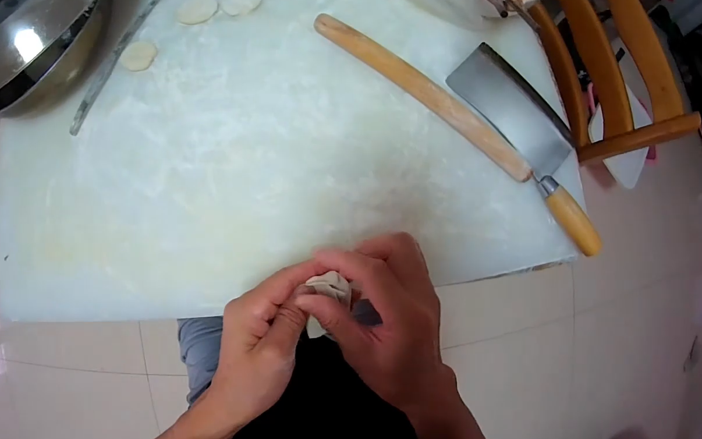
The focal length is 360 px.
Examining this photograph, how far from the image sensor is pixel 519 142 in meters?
0.371

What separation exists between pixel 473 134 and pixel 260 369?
30.1 centimetres

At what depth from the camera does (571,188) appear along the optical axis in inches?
14.67

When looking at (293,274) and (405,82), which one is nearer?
(293,274)

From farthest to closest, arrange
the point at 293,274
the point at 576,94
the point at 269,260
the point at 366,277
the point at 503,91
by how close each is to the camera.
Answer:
1. the point at 576,94
2. the point at 503,91
3. the point at 269,260
4. the point at 293,274
5. the point at 366,277

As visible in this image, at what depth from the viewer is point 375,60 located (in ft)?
1.169

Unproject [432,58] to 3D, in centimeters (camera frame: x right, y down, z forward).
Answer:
(9.9, -18.4, 37.9)

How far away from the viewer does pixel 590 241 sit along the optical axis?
1.130 ft

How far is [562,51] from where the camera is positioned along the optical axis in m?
0.566

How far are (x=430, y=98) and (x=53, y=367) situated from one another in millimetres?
1590

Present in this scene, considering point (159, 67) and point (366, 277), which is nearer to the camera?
point (366, 277)

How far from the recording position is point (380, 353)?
0.805 feet

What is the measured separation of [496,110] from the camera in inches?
14.77

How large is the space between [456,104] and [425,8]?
148mm

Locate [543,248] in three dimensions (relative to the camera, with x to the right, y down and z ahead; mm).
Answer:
(223, 33, 369)

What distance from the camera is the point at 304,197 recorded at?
346mm

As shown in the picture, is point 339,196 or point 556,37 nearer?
point 339,196

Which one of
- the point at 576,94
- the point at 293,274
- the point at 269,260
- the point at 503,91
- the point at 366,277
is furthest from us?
the point at 576,94

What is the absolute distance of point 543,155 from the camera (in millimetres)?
370

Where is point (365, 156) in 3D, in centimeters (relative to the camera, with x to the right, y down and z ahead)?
(1.6, -6.3, 35.8)

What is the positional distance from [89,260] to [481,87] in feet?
1.589

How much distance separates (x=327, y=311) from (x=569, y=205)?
29.4cm

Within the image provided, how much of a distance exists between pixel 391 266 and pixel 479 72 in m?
0.276
